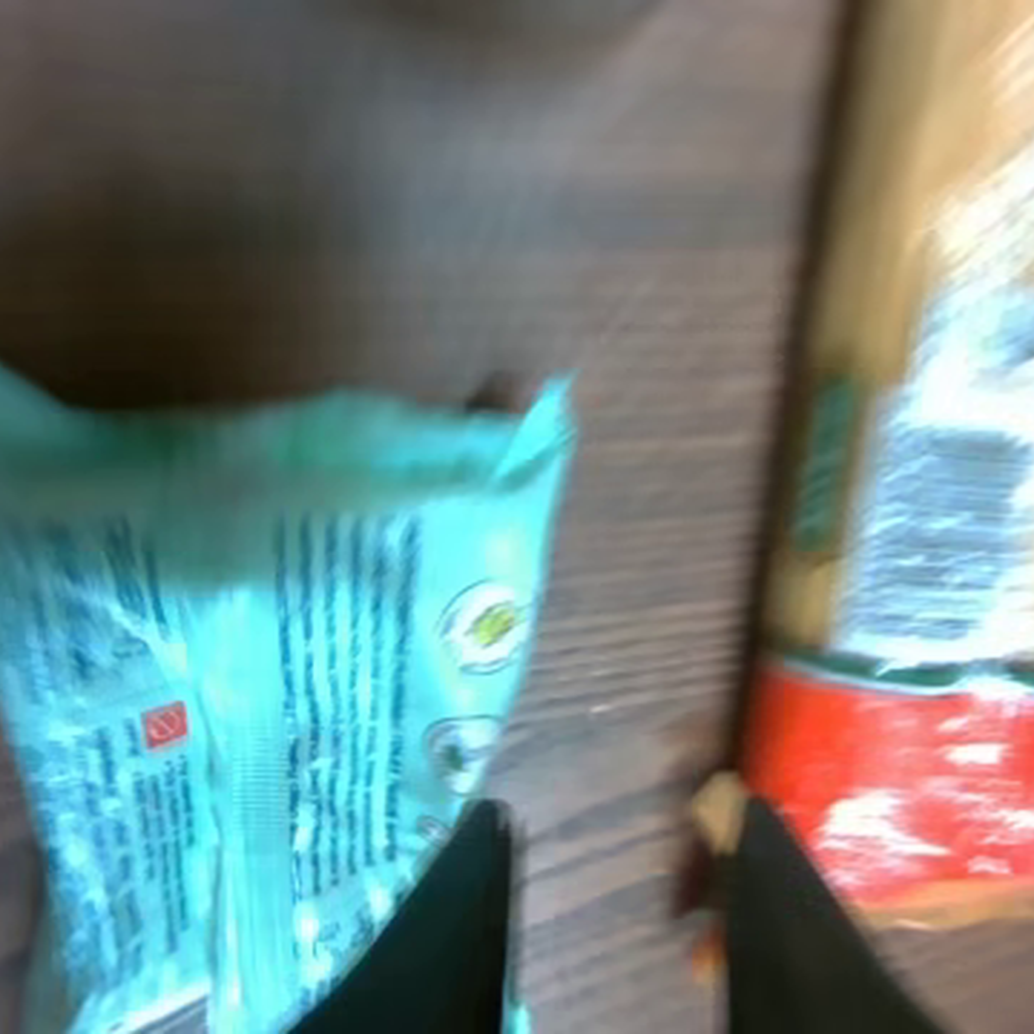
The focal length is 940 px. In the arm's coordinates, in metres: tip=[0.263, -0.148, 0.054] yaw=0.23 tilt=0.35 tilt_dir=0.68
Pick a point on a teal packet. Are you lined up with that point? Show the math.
Teal packet: pixel (251, 575)
Where the gripper would land: (511, 683)
Offset right in the image ~ -0.032 m
Offset up in the image ~ 0.020 m
Image right, in the arm's axes = (cos(yaw), sin(yaw)) = (cos(0.23), sin(0.23)) = (0.974, 0.228)
Image up, in the arm's axes = (-sin(yaw), cos(yaw)) = (-0.228, 0.974)
Move = offset right * image right + offset up * image up = -0.032 * (0.974, 0.228) + 0.020 * (-0.228, 0.974) = (-0.036, 0.012) m
Goal = tip + move = (0.263, -0.148) + (-0.036, 0.012) = (0.227, -0.136) m
Distance to move = sqrt((-0.036)**2 + 0.012**2) = 0.038 m
Lined up (within 0.02 m)? 0.038 >= 0.02, so no
